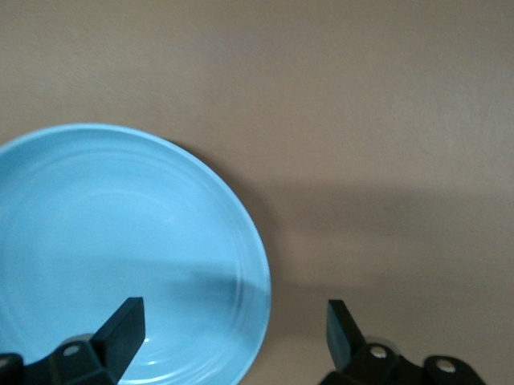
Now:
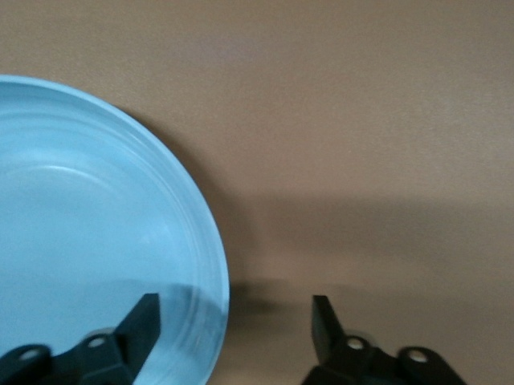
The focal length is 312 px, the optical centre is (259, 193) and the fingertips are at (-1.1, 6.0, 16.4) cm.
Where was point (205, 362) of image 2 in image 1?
[253, 340]
